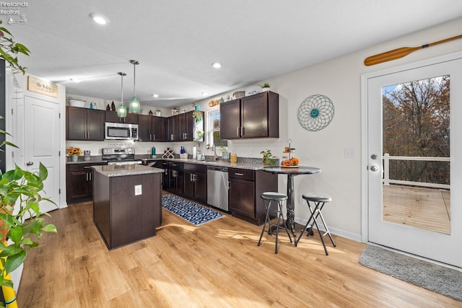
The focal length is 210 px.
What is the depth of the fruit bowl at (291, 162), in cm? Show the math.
Edge pixels: (281, 162), (299, 162)
Physical size: about 25.5 cm
Size in the image = 299 - 281 = 18 px
Distance = focal length * physical size / size in the image = 210 * 25.5 / 18 = 297.5 cm
